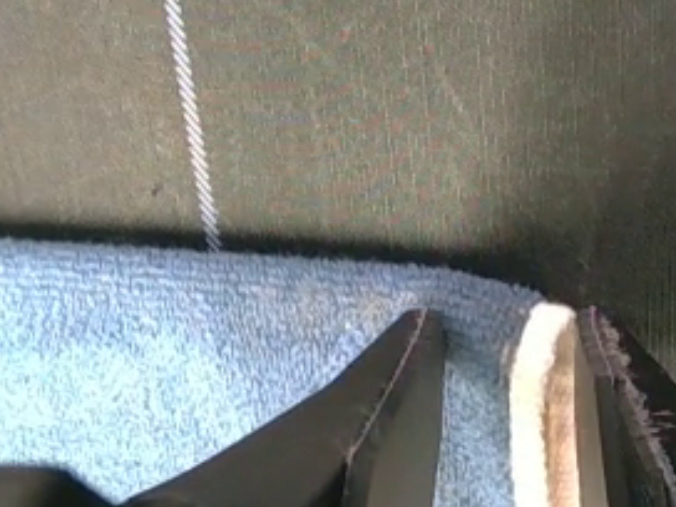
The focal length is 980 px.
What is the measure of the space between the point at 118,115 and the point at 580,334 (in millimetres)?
91

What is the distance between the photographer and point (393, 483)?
9.8 cm

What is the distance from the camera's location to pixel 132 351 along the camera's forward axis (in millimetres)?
190

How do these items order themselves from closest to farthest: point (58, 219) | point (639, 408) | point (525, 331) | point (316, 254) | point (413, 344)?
1. point (639, 408)
2. point (413, 344)
3. point (525, 331)
4. point (316, 254)
5. point (58, 219)

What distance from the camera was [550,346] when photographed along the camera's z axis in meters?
0.144

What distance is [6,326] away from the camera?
0.665 feet

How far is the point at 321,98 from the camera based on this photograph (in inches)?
6.22

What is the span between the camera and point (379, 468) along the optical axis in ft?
0.291

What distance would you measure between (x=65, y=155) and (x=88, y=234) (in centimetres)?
1.6

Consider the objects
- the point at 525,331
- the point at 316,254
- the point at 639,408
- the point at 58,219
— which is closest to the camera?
the point at 639,408

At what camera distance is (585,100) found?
0.445 feet

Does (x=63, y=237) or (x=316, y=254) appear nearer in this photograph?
(x=316, y=254)

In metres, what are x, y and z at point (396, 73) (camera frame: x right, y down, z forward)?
(0.009, -0.028, 0.150)

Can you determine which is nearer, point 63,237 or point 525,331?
point 525,331

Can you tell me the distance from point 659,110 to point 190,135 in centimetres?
8.2

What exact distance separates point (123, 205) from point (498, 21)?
0.270 ft

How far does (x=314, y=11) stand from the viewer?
0.503 feet

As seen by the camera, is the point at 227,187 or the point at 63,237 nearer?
the point at 227,187

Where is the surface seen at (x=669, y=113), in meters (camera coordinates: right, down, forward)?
(0.046, -0.020, 0.130)

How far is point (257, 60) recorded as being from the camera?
0.531 feet

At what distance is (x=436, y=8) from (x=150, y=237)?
0.240 feet

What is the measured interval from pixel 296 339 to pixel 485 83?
5.6cm

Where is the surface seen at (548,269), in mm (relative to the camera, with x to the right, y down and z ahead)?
(32, 3, 148)
